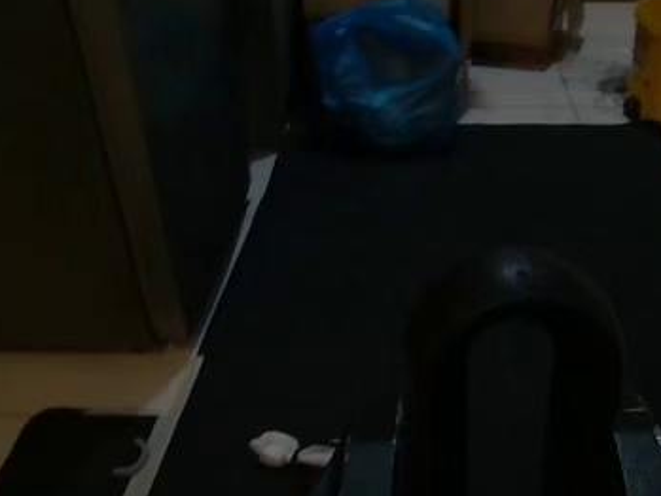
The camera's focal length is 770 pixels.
Operator: How far is the point at column 226, row 445 from me, looking through this camera?
Options: 19.1 in | 40.2 in | 9.1 in | 84.4 in
Robot: 40.2 in
Operator: Which object lies further away from the lens, the point at column 449, row 55 or the point at column 152, row 254?
Options: the point at column 449, row 55 | the point at column 152, row 254
Robot: the point at column 449, row 55
Operator: How far does the camera sit from the point at column 78, row 165?
Options: 8.2 in | 17.9 in | 86.1 in | 39.3 in
Robot: 39.3 in
Operator: Say the depth of the point at column 129, row 59.
Options: 61.3 in | 36.8 in
Robot: 36.8 in
Operator: Find the distance between the point at column 137, row 409 and the camera.
Options: 43.0 in | 89.1 in | 29.9 in | 61.9 in
Robot: 43.0 in
Operator: Give me the direct distance from the point at column 137, row 409 to the point at column 449, row 55.
Options: 37.0 in | 17.6 in | 77.8 in
Robot: 37.0 in
